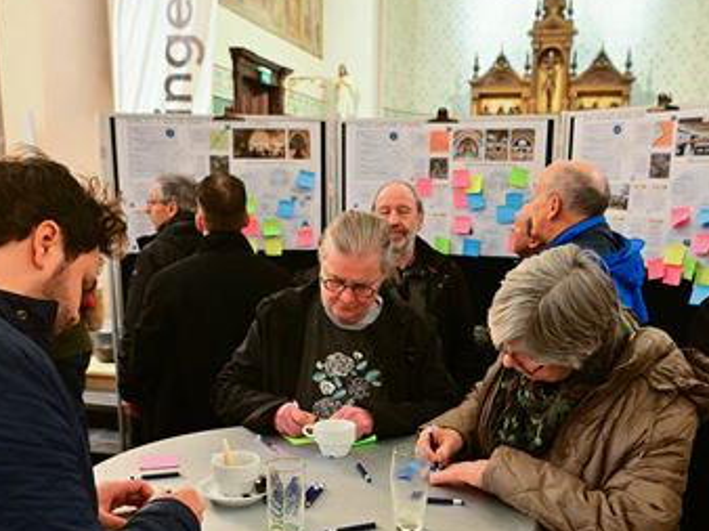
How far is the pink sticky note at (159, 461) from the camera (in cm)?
168.8
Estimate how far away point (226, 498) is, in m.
1.457
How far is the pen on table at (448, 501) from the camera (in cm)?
151.9
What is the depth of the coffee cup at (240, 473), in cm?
146.9
